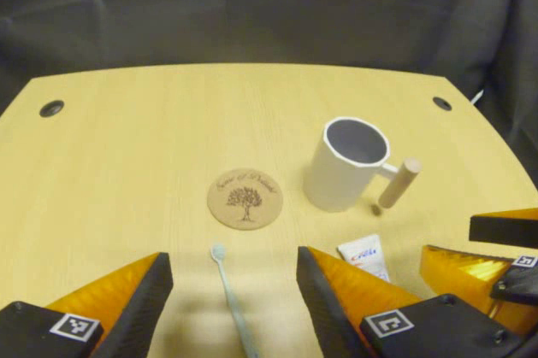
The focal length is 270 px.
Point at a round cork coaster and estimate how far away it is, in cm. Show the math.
Pixel: (245, 192)
Endpoints: (208, 199), (282, 199)
Apparent span = 282 - 208 = 74 px
Actual span ≈ 9.3 cm
Distance from the camera = focal length · actual span / apparent span = 270 · 9.3 / 74 = 33.9 cm
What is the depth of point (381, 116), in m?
0.482
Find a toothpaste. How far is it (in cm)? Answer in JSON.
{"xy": [363, 252], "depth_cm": 27.4}
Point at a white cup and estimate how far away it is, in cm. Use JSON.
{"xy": [355, 149], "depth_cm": 32.7}
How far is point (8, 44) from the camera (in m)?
0.543
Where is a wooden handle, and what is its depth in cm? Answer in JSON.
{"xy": [408, 171], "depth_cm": 25.2}
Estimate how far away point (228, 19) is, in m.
0.554
